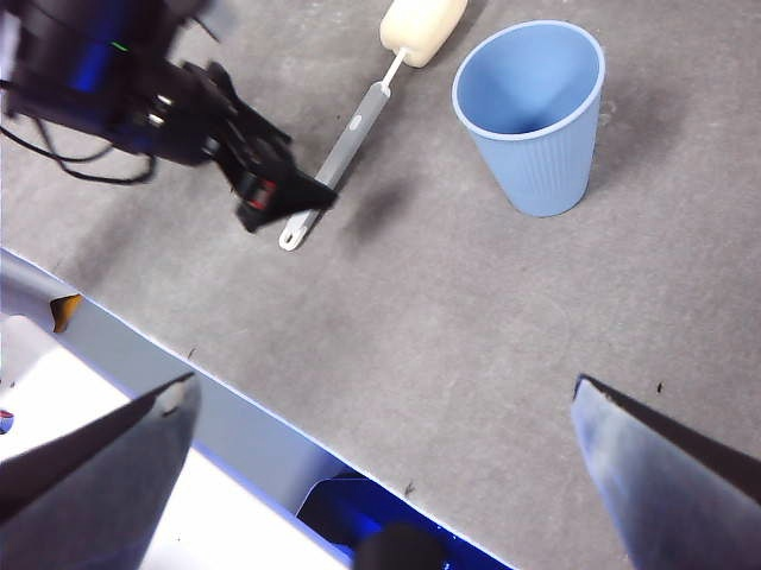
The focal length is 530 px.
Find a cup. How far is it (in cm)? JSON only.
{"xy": [527, 89], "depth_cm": 34.9}
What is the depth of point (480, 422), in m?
0.34
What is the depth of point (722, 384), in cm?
30.1
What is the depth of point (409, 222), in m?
0.42
